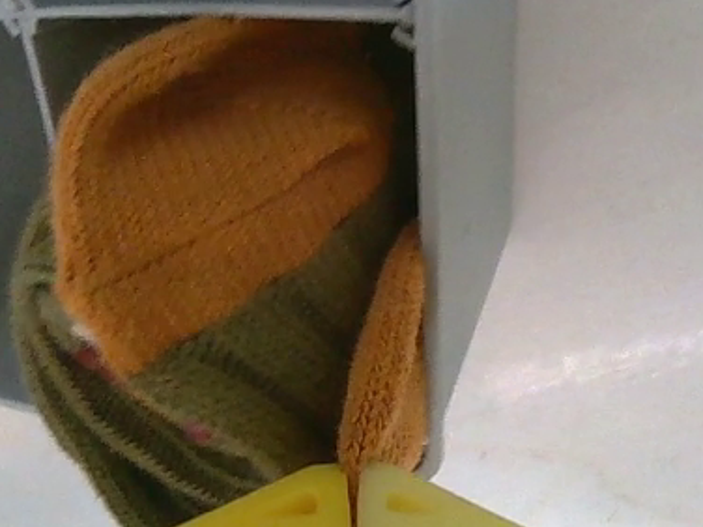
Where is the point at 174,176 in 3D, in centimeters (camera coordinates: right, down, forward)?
(-2.3, -1.1, 9.4)

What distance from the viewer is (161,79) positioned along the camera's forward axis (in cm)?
9.4

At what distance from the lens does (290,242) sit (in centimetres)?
10.1

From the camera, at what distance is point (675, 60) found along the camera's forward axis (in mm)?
149

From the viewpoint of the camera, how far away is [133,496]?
11.3 centimetres

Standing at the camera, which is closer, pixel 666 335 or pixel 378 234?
pixel 378 234

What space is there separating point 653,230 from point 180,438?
118 millimetres

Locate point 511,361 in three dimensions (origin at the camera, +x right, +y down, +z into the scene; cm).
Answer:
(4.4, 2.7, 20.2)

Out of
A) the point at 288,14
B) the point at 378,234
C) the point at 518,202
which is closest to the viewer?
the point at 288,14

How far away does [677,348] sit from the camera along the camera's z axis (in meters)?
0.182

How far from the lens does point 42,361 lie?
10.7 cm

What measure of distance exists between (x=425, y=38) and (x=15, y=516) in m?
0.348

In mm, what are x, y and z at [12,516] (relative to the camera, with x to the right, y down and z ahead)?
(-164, 122, 354)

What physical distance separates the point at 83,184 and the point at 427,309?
1.89 inches

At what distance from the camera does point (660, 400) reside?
19.2cm

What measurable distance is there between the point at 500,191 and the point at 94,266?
89mm

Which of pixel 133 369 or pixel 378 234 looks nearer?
pixel 133 369

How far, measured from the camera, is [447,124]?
0.094 metres

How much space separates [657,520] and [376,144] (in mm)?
160

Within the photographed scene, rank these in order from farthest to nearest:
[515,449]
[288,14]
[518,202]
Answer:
1. [515,449]
2. [518,202]
3. [288,14]

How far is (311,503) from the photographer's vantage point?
8.2 cm
